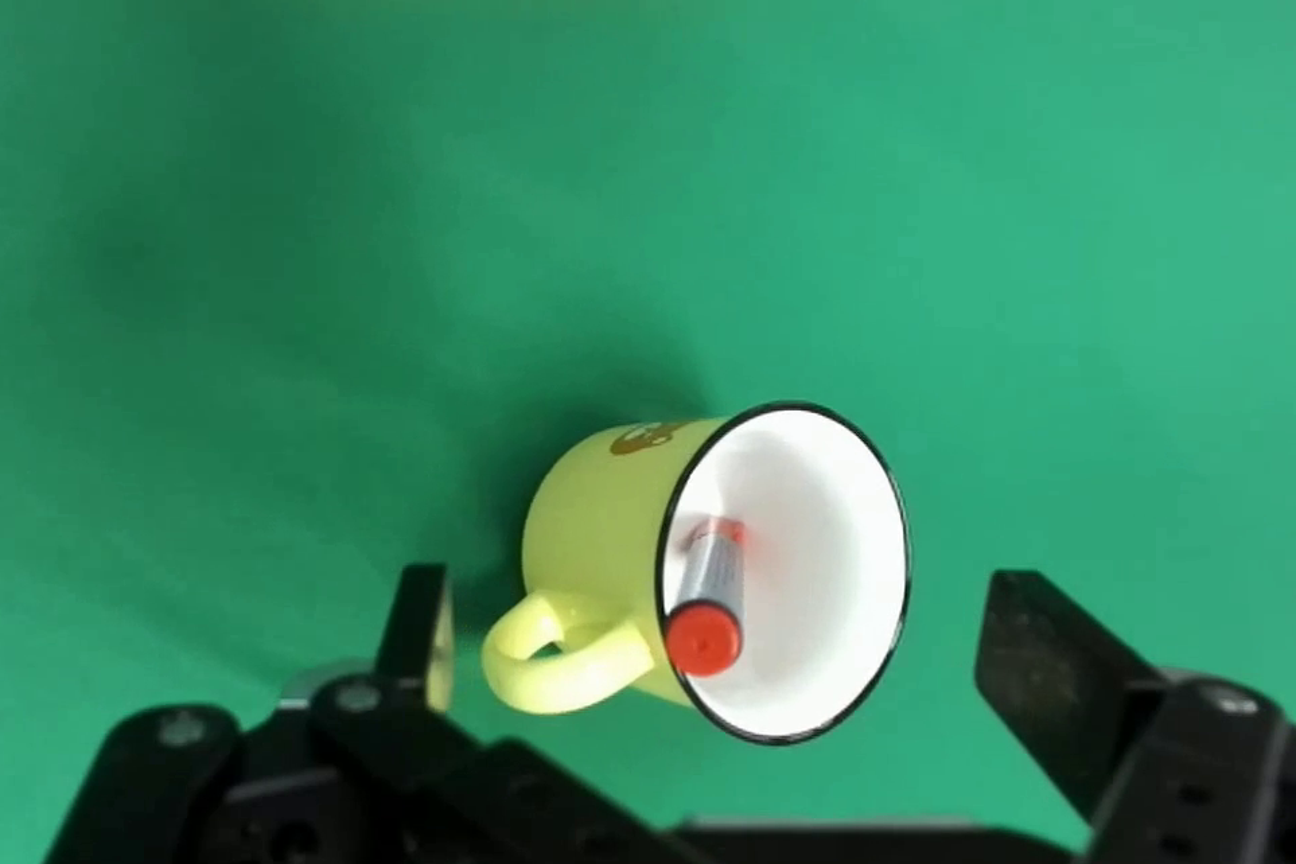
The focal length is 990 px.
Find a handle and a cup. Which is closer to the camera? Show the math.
Handle: at (552, 684), depth ≈ 25.7 cm
Cup: at (774, 469), depth ≈ 31.5 cm
Comparison: 25.7 < 31.5
Answer: handle
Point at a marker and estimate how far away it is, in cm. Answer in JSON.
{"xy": [701, 630], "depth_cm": 23.0}
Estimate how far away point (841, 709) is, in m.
0.291
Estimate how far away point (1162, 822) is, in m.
0.088
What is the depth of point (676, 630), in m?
0.232
